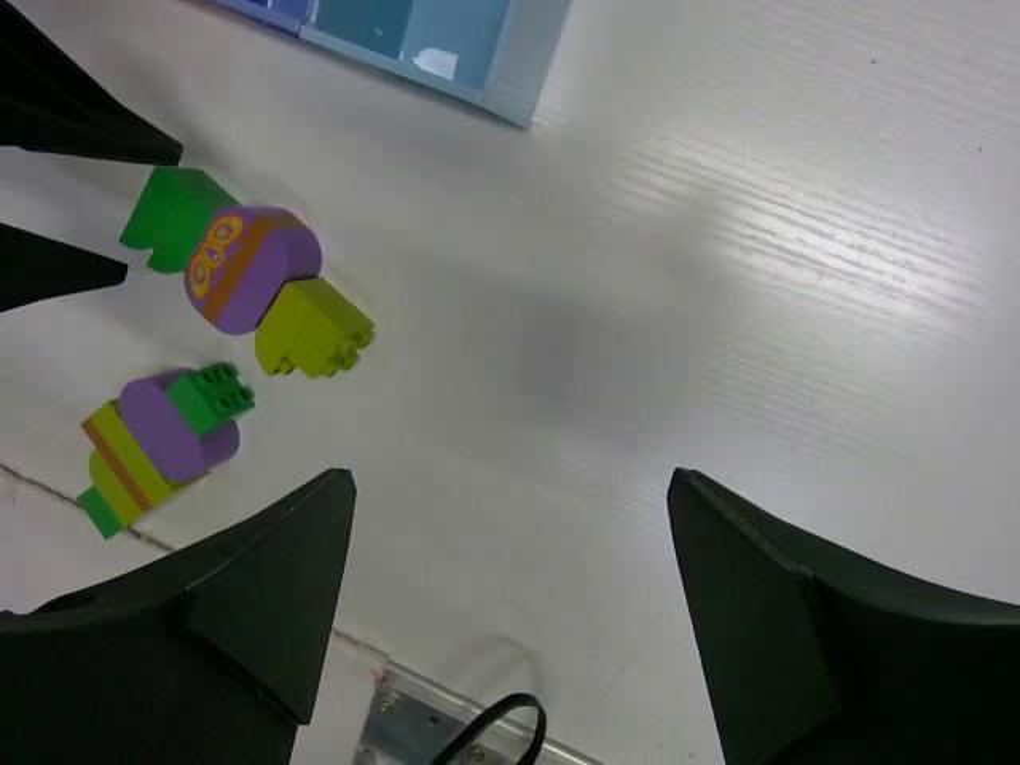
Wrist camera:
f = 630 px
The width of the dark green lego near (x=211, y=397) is 4 cm.
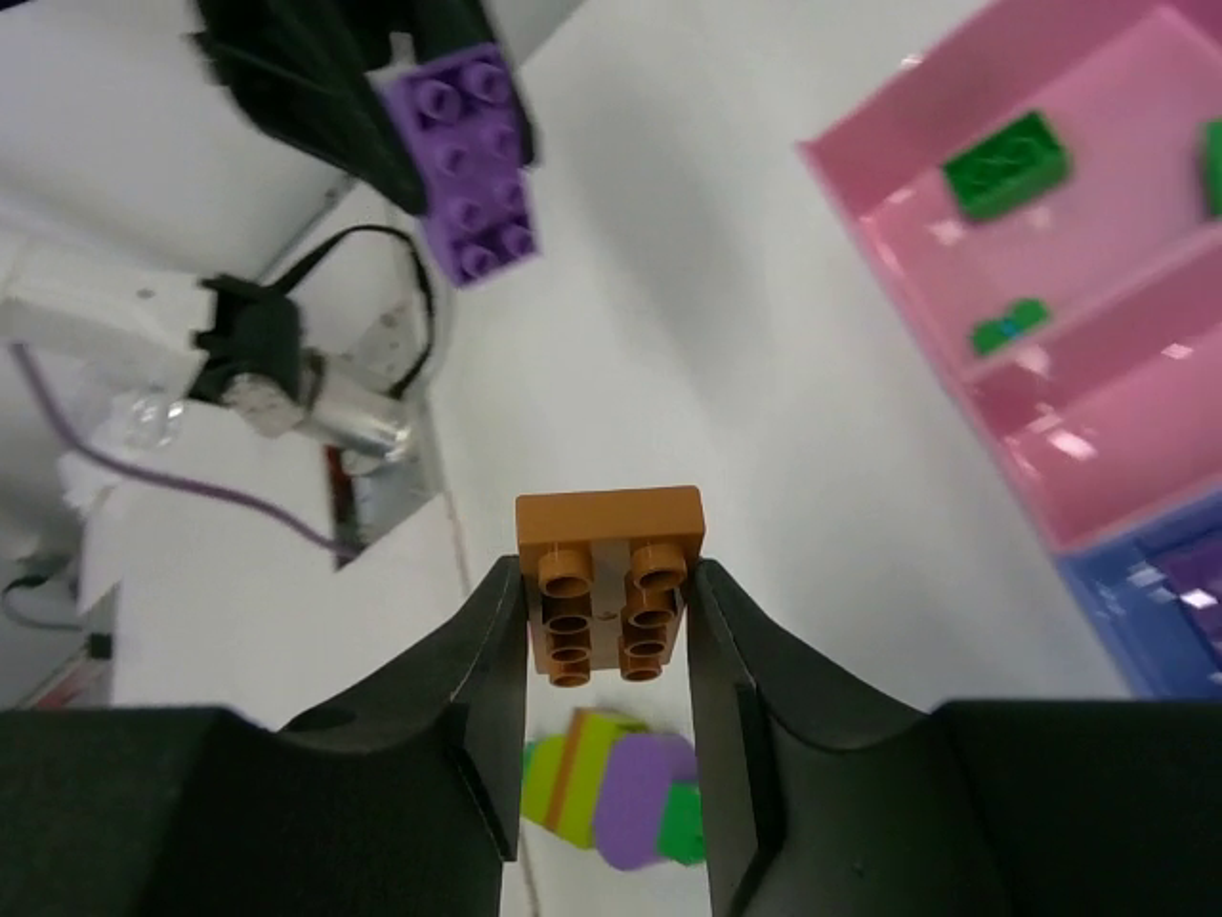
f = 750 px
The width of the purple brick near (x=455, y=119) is 3 cm.
